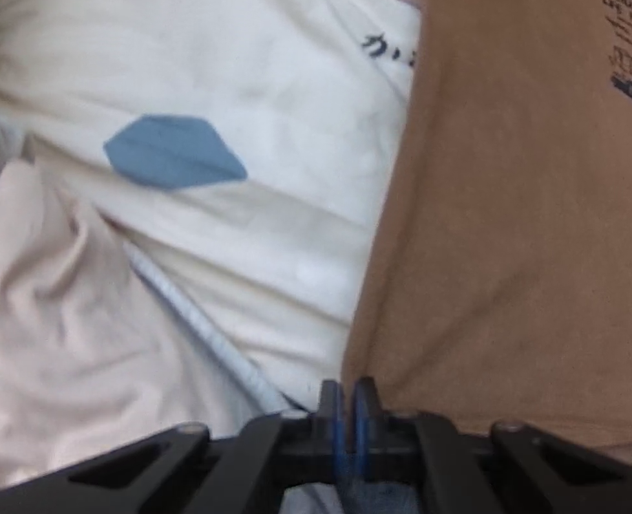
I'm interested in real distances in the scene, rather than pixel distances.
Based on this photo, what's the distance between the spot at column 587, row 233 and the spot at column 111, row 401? 0.270 metres
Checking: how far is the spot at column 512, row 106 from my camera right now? 0.255 metres
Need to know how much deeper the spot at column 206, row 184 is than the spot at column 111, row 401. 0.080 metres
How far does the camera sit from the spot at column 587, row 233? 0.258 metres
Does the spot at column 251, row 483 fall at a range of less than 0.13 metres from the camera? yes
